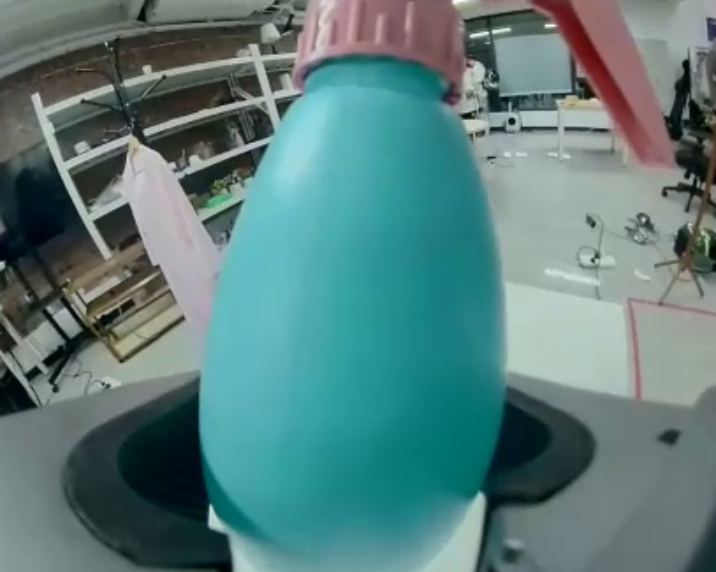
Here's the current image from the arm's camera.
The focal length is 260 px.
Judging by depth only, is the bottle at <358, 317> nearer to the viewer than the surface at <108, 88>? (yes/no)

yes

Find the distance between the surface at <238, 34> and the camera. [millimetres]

2226

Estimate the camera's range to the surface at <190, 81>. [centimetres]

190.8

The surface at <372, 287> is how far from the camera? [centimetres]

5.7

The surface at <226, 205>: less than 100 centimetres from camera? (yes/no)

no

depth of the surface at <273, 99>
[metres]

2.372

